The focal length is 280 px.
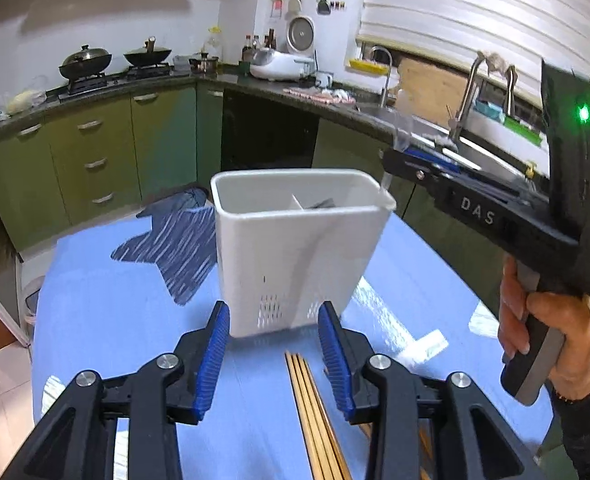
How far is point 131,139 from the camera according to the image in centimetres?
123.8

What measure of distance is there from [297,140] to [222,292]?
91.8cm

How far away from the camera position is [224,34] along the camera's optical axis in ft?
5.312

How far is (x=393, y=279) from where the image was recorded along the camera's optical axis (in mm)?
383

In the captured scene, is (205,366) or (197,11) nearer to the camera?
(205,366)

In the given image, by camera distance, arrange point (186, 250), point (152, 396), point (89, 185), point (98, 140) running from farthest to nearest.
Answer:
point (89, 185), point (98, 140), point (186, 250), point (152, 396)

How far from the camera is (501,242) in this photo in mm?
103

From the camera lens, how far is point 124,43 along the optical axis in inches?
48.00

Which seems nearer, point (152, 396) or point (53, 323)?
point (152, 396)

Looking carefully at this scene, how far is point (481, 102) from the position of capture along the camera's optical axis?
92.7 centimetres

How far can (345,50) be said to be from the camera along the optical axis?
1.250m

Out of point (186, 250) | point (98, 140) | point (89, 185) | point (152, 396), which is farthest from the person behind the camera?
point (89, 185)

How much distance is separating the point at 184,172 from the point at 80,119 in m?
0.784

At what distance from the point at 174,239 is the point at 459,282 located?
45.6 centimetres

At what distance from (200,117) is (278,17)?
87.2cm

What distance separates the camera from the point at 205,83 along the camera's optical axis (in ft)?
4.198

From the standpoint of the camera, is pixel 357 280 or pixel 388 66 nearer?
pixel 357 280

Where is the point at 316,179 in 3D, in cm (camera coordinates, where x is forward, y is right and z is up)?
(24.5, 2.0, 5.5)

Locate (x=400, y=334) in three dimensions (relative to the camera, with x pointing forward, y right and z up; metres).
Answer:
(0.309, 0.131, -0.114)

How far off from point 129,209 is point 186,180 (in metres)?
0.423

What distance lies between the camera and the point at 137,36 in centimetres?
125.9

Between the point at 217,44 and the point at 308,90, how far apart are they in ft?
3.927

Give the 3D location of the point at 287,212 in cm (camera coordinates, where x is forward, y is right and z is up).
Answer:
(18.3, -0.5, 1.8)
